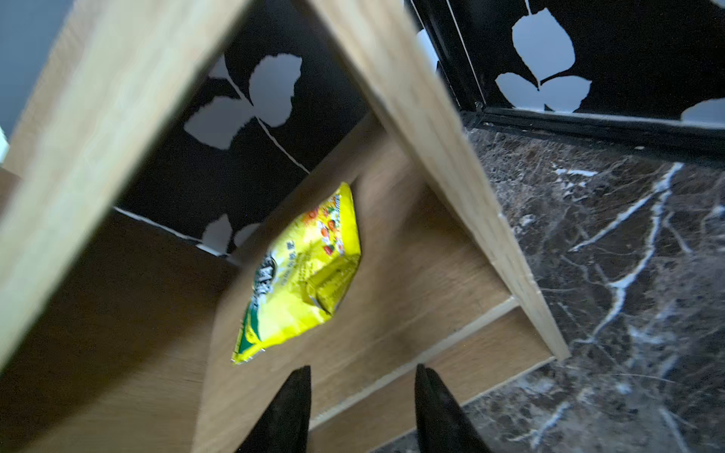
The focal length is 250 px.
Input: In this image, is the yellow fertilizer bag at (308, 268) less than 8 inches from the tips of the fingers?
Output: yep
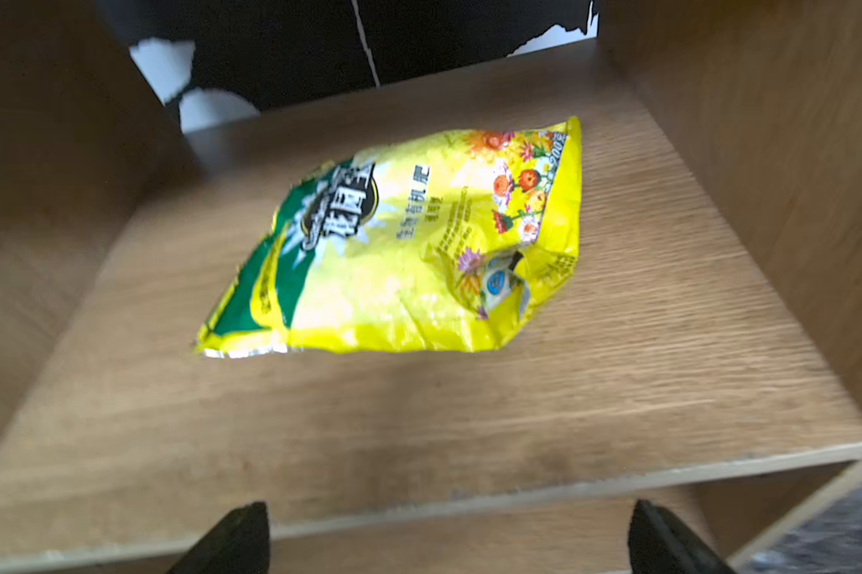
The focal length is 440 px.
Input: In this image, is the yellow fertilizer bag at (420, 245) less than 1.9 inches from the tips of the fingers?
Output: nope
